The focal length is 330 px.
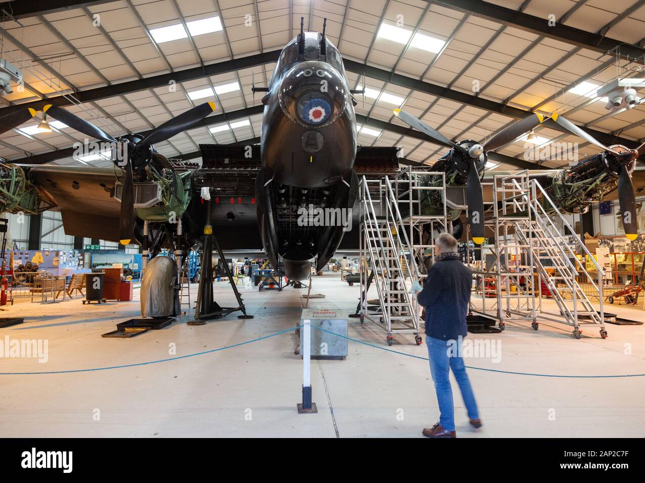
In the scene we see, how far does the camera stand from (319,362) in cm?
571

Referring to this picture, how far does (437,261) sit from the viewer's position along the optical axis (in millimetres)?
3415

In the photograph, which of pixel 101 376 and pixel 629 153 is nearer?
pixel 101 376

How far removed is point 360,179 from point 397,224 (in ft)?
6.24

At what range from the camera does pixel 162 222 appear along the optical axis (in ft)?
32.7

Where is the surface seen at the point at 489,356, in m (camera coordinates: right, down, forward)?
(3.08, 2.12, 6.07)

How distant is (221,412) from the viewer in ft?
12.0

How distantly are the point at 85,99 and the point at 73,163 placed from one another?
10174 mm

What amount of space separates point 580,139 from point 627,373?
2104 centimetres

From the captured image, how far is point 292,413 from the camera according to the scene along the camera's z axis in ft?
11.9

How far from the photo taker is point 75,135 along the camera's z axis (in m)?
21.0

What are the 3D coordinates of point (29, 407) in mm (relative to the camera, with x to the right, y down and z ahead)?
(-3349, 1906, 3812)

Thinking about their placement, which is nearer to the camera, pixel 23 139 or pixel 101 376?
pixel 101 376

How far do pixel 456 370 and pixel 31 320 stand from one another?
12774 millimetres

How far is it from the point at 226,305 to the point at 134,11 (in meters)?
11.9

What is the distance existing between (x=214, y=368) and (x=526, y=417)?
14.2ft

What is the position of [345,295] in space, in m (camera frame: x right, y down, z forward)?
(1.32, 3.12, 18.97)

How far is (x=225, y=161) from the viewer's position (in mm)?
9929

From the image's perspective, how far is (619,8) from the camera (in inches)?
434

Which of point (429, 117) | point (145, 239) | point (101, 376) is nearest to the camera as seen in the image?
point (101, 376)

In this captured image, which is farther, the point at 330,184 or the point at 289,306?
the point at 289,306

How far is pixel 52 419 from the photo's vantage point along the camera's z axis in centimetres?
350

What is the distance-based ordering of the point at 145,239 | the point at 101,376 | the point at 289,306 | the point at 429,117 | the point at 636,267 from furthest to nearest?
the point at 429,117
the point at 636,267
the point at 289,306
the point at 145,239
the point at 101,376
